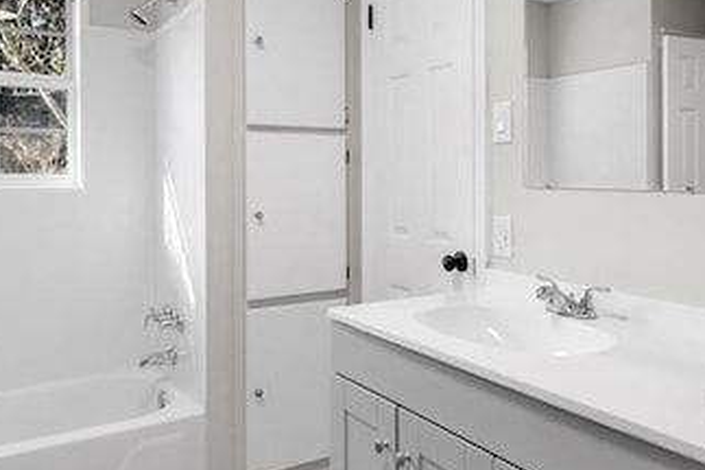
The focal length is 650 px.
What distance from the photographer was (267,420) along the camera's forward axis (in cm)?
270

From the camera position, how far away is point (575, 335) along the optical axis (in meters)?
1.61

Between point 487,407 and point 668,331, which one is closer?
point 487,407

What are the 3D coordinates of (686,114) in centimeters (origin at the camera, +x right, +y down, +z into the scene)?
(79, -28, 146)

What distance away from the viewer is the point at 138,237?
10.9 ft

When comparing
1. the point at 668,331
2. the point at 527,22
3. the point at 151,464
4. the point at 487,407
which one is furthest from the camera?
the point at 151,464

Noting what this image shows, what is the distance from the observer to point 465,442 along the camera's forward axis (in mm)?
1328

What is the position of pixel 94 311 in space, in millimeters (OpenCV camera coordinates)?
(-1215, 353, 3235)

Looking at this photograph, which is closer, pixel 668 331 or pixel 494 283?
pixel 668 331

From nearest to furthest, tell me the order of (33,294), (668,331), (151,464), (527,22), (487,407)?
(487,407), (668,331), (527,22), (151,464), (33,294)

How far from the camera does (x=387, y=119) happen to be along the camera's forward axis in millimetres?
2610

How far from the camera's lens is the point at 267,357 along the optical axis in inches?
106

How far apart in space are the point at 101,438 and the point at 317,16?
1823mm

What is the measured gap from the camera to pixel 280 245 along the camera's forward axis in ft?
8.83

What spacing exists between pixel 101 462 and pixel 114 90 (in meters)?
1.69

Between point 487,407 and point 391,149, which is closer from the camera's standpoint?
point 487,407

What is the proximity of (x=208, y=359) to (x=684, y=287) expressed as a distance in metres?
1.77

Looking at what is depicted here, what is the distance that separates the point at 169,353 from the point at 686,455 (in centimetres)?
251

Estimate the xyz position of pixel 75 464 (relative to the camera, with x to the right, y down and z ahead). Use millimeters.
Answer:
(-965, 798, 2433)

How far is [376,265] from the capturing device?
8.97 feet

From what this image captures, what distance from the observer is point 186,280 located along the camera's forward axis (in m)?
2.84

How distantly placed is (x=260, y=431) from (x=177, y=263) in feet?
2.70

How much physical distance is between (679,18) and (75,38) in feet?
8.89
